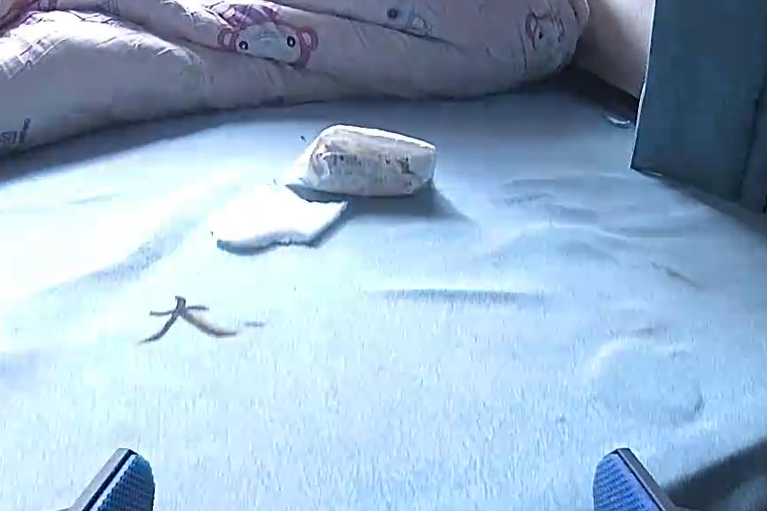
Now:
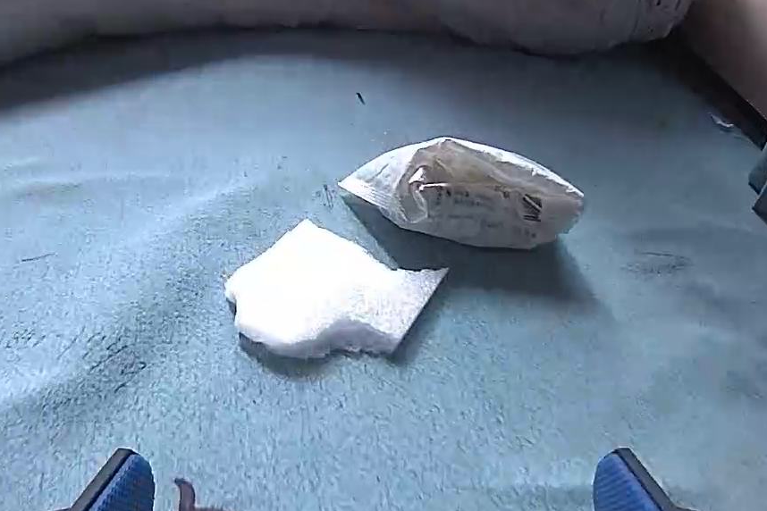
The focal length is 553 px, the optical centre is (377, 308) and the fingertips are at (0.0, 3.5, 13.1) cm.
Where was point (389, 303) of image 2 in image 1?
[308, 219]
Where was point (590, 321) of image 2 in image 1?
[453, 224]
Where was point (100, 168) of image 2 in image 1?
[122, 186]
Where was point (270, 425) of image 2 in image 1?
[233, 274]
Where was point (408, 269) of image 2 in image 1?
[319, 202]
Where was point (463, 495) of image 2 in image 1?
[349, 294]
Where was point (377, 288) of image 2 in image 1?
[300, 213]
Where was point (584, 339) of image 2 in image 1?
[446, 232]
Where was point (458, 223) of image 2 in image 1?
[353, 179]
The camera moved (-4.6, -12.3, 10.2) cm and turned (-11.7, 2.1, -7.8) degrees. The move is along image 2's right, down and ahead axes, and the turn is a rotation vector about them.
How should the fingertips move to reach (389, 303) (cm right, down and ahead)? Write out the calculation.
Same point in image 1: (308, 219)
Lens distortion: small
With the camera's turn undone = (308, 219) rotated by (11.7, -2.1, 7.8) degrees = (304, 86)
Parallax in y = 86 − 303 = -217 px
Pixels from centre = 86 − 308 = -222 px
Depth = (focal length × move down − pixels from centre × move ahead) / parallax = (553 × (-12.3) − (-222) × 10.2) / (-217) = (-6801.9 − (-2264.4)) / (-217) = -4537.5 / (-217) = 20.9 cm
Right of the camera = (x − centre x) × depth / focal length = (389 − 377) × 20.9 / 553 = 0.5 cm
Down from the camera = (y − centre y) × depth / focal length = (303 − 308) × 20.9 / 553 = -0.2 cm
Offset = (right, down, depth) − fingertips = (0.5, -0.2, 20.9) − (0.0, 3.5, 13.1) = (0.5, -3.7, 7.8) cm
Between the fingers? no
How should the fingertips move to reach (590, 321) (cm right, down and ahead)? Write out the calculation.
Same point in image 1: (453, 224)
Lens distortion: small
With the camera's turn undone = (453, 224) rotated by (11.7, -2.1, 7.8) degrees = (455, 115)
Parallax in y = 115 − 321 = -206 px
Pixels from centre = 115 − 308 = -193 px
Depth = (focal length × move down − pixels from centre × move ahead) / parallax = (553 × (-12.3) − (-193) × 10.2) / (-206) = (-6801.9 − (-1968.6)) / (-206) = -4833.3 / (-206) = 23.5 cm
Right of the camera ≈ 9.5 cm
Down from the camera ≈ 0.6 cm
Offset = (right, down, depth) − fingertips = (9.5, 0.6, 23.5) − (0.0, 3.5, 13.1) = (9.5, -2.9, 10.4) cm
Between the fingers? no
